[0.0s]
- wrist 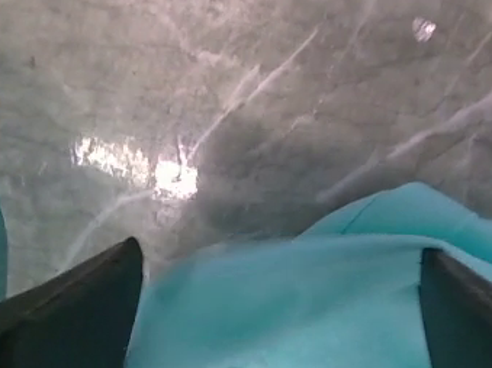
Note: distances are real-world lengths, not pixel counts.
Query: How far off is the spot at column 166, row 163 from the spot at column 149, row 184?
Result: Somewhere around 1.0 centimetres.
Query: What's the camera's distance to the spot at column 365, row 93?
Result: The depth is 18.4 centimetres.
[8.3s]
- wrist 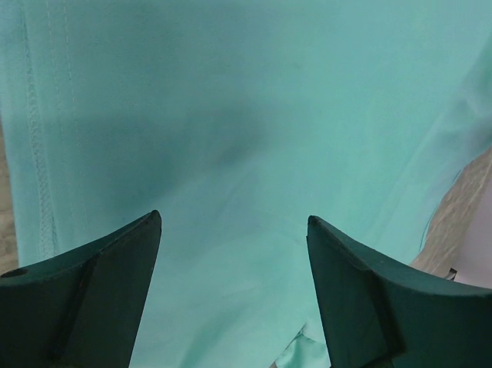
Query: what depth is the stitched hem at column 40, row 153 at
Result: Around 13.9 centimetres.
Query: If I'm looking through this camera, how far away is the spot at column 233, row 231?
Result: About 22.7 centimetres from the camera.
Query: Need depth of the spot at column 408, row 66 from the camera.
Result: It's roughly 27.0 centimetres from the lens.
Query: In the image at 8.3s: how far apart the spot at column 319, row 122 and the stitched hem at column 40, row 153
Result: roughly 18.4 centimetres
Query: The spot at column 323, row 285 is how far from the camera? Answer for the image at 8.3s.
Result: It's 11.7 centimetres away.
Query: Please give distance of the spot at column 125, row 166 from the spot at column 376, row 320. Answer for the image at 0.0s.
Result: My estimate is 10.1 centimetres.
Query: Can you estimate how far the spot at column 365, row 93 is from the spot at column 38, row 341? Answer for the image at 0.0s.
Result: Around 12.7 centimetres, point to point.
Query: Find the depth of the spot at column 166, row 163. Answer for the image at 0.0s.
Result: Somewhere near 20.0 centimetres.
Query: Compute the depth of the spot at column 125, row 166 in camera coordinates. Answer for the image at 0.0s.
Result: That's 20.2 centimetres.
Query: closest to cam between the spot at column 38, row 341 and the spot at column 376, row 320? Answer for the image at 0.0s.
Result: I'd say the spot at column 38, row 341.
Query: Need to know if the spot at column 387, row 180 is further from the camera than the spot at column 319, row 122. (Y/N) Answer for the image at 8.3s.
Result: Y
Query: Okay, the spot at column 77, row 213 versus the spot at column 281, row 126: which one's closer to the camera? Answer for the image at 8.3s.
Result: Going with the spot at column 77, row 213.
